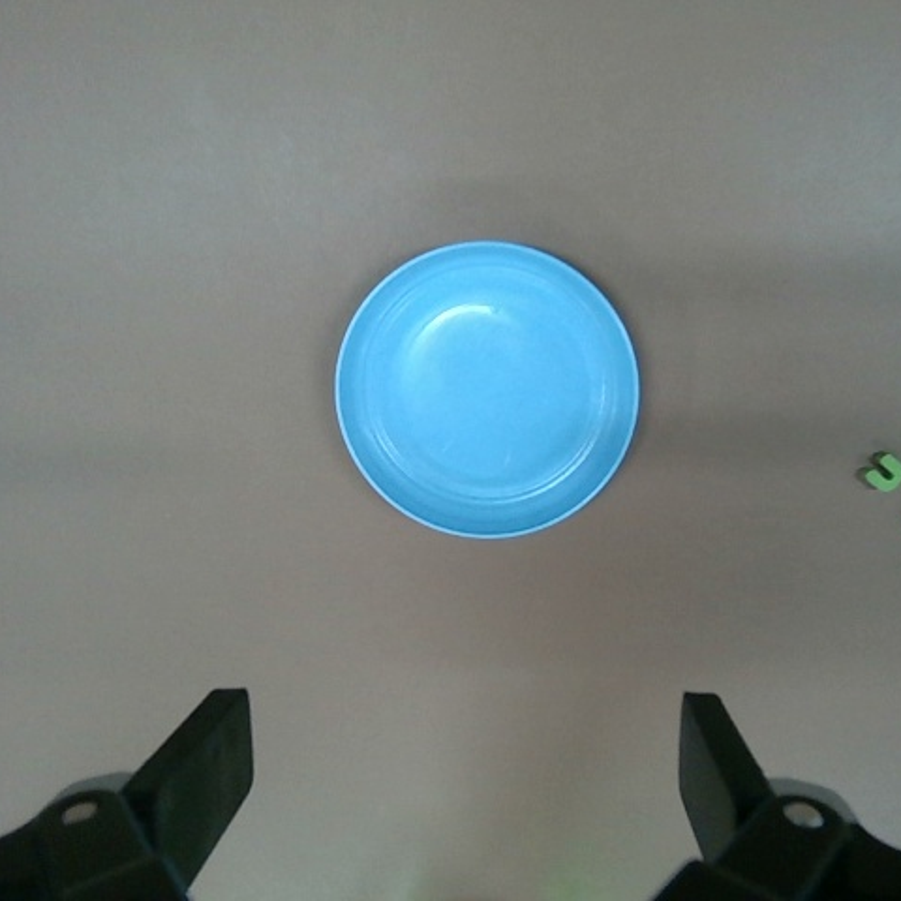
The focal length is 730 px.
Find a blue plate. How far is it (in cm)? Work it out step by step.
Pixel: (488, 389)
Edge pixels: (335, 389), (641, 389)
Size in pixels = 641 - 335 = 306 px
Real size ≈ 20.1 cm
Distance = focal length × real size / size in pixels = 730 × 20.1 / 306 = 48.0 cm
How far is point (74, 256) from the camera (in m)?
0.48
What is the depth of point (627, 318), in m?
0.49
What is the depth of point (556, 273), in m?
0.46
